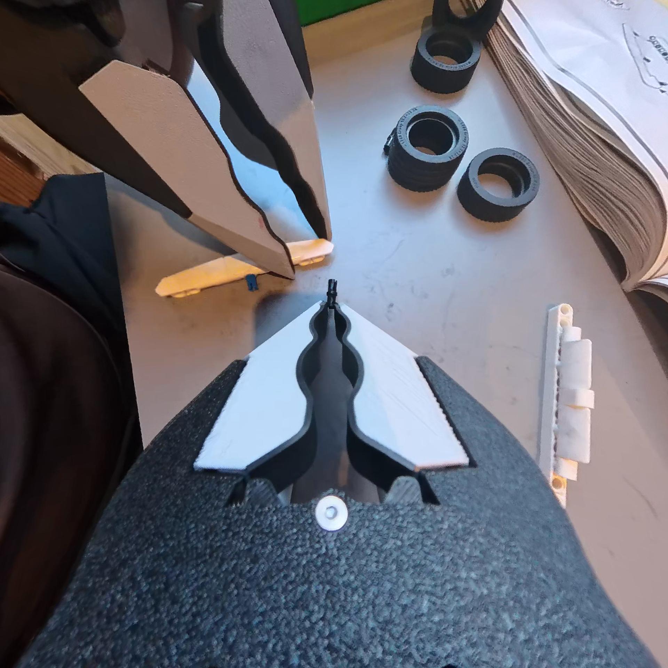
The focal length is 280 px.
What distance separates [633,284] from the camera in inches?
6.15

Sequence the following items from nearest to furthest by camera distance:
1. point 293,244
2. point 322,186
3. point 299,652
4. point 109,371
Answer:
point 299,652 < point 322,186 < point 293,244 < point 109,371

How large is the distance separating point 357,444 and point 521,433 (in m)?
0.12

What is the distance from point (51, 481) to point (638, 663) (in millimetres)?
257

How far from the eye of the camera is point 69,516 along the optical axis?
0.18 m

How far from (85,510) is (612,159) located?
0.38m

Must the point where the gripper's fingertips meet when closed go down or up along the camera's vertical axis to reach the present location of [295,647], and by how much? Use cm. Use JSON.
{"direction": "down", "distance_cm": 5.6}

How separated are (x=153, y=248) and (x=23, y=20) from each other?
0.11 meters

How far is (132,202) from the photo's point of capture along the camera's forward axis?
0.17m

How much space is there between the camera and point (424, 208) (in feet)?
0.57

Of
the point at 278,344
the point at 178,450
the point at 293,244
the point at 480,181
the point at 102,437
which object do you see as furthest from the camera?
the point at 102,437

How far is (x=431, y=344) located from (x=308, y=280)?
0.08m

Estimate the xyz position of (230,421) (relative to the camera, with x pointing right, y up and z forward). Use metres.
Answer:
(-0.027, -0.023, 0.074)

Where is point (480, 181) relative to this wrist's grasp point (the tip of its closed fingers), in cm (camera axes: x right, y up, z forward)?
(9.5, 8.4, 2.7)

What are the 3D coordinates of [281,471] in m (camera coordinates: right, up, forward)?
(-0.013, -0.033, 0.068)

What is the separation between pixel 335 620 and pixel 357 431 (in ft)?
0.12

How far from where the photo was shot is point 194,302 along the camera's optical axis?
0.521ft

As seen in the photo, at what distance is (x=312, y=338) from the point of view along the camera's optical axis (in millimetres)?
106

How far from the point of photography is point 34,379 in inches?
7.06

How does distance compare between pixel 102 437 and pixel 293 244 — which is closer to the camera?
pixel 293 244

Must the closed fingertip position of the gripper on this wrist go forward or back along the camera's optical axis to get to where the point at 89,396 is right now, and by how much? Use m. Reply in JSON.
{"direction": "forward", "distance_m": 0.055}

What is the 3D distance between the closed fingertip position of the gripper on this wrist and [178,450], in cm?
10.2

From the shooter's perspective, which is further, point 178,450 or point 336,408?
point 336,408

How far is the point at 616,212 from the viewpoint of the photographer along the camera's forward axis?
0.15m

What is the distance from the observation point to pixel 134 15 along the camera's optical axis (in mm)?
85

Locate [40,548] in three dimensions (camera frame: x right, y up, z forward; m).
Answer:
(-0.173, -0.127, 0.165)

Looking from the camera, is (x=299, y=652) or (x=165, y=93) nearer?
(x=299, y=652)
